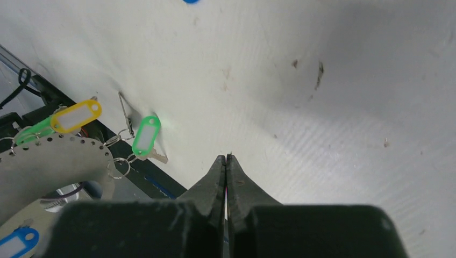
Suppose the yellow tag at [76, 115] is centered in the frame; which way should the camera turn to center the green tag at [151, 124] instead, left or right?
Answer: right
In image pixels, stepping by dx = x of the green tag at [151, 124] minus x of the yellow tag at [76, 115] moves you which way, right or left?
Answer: right
